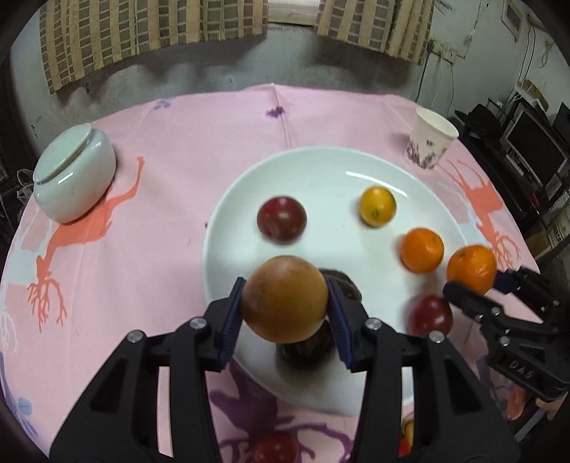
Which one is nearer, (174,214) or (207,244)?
(207,244)

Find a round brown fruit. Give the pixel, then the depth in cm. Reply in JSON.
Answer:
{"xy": [285, 298], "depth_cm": 9.0}

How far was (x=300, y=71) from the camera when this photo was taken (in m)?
0.707

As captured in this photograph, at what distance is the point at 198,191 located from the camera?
0.710 ft

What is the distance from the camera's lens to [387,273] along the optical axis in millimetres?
183

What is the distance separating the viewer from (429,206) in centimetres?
21.3

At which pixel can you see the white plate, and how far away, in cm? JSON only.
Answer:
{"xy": [320, 167], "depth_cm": 23.1}

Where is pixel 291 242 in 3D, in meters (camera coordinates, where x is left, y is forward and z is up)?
(-0.005, 0.180, -0.013)

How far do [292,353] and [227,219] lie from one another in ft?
0.373

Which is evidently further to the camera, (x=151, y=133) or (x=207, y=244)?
(x=151, y=133)

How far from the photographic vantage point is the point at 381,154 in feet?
0.930

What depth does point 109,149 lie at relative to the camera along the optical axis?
0.203 metres

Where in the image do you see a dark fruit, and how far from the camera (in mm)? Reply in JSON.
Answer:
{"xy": [306, 347], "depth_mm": 121}

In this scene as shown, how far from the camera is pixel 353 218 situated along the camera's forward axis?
0.702 ft

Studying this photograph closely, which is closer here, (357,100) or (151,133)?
(151,133)

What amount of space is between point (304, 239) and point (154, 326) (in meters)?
0.151

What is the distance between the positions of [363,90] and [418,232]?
904 mm

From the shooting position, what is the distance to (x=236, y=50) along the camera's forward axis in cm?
59.0

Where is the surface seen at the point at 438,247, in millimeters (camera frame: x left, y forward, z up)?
(-139, 162, -19)

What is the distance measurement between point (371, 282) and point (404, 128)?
0.318 m
